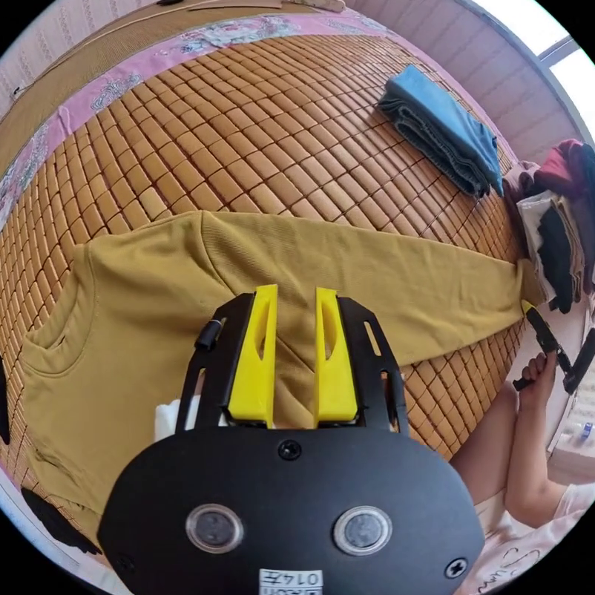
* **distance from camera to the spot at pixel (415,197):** 25 centimetres
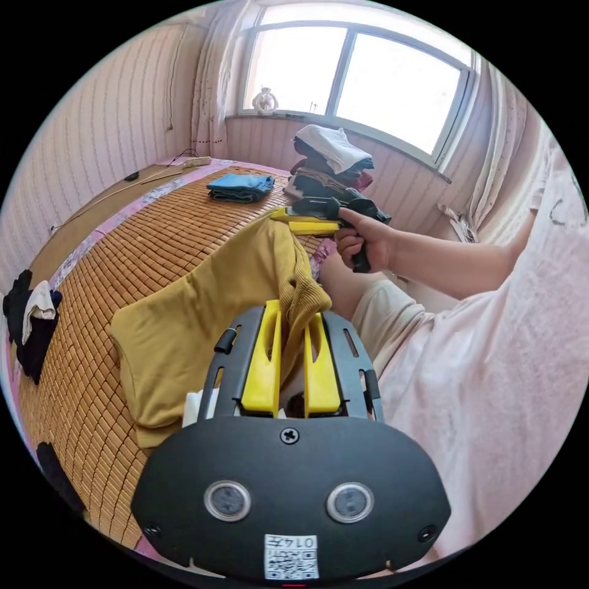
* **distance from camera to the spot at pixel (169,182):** 75 centimetres
